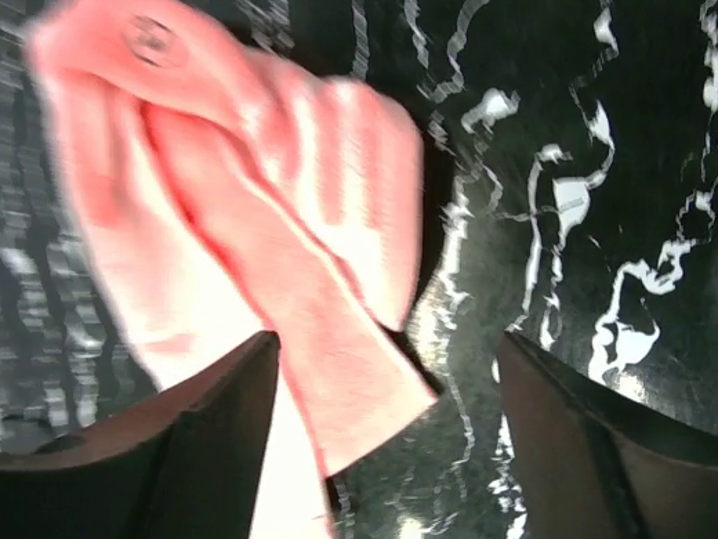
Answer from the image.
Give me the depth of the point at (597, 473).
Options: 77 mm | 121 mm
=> 77 mm
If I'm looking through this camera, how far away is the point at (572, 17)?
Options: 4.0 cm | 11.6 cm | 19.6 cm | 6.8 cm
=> 19.6 cm
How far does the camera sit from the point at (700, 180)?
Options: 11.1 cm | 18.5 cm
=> 18.5 cm
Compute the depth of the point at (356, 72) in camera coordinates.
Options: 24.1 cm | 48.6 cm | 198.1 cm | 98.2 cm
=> 24.1 cm
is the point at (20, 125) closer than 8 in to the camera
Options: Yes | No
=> No
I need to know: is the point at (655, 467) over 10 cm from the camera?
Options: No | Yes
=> No
